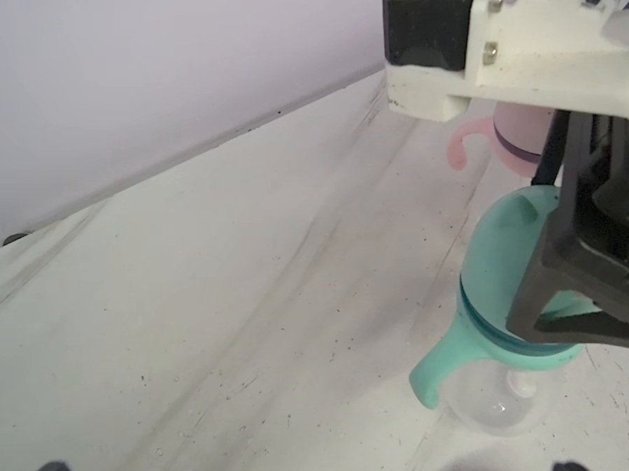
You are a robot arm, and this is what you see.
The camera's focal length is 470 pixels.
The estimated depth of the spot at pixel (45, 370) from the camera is 41.9cm.
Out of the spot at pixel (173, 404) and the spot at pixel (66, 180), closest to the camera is the spot at pixel (173, 404).
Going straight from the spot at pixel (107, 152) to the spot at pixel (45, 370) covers 23.0cm.
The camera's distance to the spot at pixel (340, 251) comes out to 44.4cm.
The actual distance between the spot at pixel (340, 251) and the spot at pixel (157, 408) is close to 19.9cm.
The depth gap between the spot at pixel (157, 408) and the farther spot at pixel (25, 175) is 12.6cm.
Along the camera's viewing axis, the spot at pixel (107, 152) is 53.6cm out.
